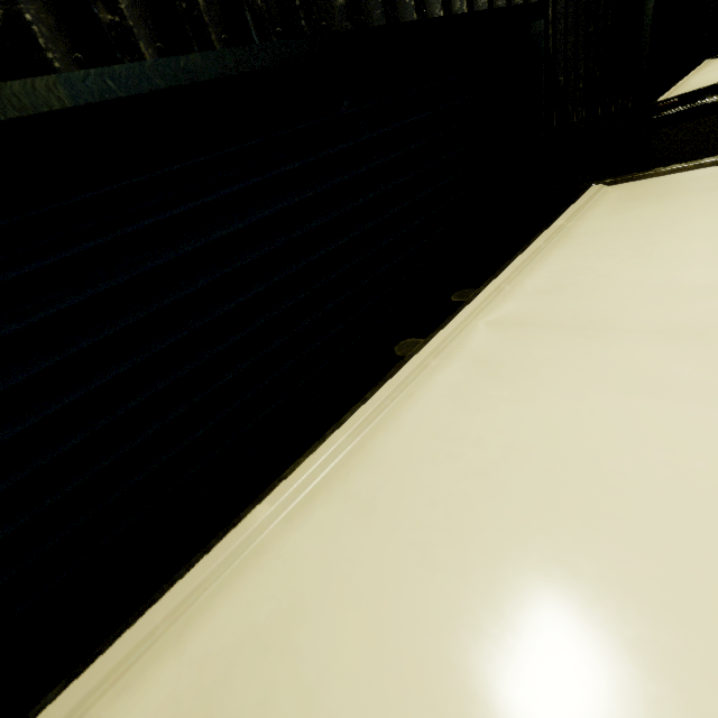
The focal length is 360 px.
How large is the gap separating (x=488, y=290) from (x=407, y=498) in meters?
0.82

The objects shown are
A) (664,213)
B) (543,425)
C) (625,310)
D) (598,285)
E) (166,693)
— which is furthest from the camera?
(664,213)

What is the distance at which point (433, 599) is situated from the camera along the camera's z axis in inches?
19.6

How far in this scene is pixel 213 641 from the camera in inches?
22.0

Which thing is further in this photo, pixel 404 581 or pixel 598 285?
pixel 598 285

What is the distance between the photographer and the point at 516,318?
104cm

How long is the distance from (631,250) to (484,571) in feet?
3.69

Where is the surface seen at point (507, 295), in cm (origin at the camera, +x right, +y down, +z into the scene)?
(49, -21, 117)

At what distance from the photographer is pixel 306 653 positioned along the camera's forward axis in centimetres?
50

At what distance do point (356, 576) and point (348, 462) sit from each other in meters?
0.25

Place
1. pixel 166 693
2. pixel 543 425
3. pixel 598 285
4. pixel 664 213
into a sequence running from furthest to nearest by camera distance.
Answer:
pixel 664 213
pixel 598 285
pixel 543 425
pixel 166 693

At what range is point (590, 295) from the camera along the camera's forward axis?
100 cm

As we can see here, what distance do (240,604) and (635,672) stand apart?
0.54 meters

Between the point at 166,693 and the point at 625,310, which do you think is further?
the point at 625,310

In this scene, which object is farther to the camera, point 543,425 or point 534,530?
point 543,425

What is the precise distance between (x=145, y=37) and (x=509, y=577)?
1162 millimetres

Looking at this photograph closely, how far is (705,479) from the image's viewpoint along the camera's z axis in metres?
0.50

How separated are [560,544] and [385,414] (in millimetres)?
454

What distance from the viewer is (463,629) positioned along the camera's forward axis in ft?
1.50

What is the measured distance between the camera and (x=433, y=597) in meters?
0.50

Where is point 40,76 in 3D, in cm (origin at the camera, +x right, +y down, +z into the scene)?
(-53, -47, 60)

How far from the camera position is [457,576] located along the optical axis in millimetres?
512

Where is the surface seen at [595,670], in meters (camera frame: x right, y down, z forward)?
(0.25, 0.33, 0.38)
